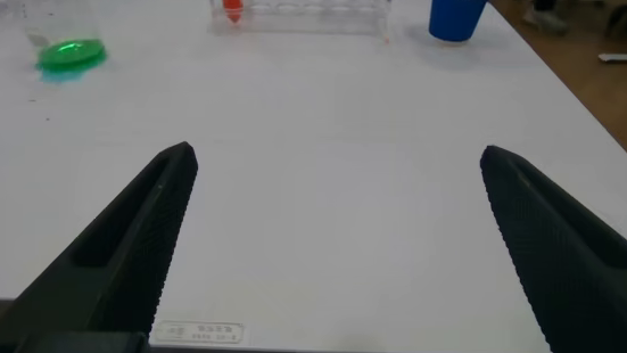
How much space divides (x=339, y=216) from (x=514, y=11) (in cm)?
288.9

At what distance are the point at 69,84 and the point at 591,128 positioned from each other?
558mm

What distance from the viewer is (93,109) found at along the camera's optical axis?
0.375 metres

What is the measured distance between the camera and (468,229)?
0.915ft

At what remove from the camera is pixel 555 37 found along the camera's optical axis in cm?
225.0

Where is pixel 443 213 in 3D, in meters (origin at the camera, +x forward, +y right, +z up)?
(0.289, 0.101, -0.029)

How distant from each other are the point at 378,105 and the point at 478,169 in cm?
12.3

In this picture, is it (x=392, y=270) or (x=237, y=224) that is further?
(x=237, y=224)

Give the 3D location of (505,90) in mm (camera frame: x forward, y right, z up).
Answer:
(420, 220, 98)

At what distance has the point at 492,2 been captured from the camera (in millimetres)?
2660

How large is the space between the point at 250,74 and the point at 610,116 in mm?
1875

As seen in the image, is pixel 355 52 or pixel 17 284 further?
pixel 355 52

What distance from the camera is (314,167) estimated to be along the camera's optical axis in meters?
0.322

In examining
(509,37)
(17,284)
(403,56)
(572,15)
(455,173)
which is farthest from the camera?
(572,15)

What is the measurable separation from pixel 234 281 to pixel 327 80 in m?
0.265

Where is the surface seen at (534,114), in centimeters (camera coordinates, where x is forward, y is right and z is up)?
(38.8, 23.3, 6.5)

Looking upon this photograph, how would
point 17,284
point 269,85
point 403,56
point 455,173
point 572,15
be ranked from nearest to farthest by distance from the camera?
1. point 17,284
2. point 455,173
3. point 269,85
4. point 403,56
5. point 572,15

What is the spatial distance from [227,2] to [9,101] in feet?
0.914

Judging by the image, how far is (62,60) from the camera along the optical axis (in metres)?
0.419

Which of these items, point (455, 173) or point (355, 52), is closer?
point (455, 173)

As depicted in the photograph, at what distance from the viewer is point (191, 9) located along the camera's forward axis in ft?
1.851

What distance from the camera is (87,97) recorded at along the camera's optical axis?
1.283 ft

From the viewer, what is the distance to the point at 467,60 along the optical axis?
18.38 inches
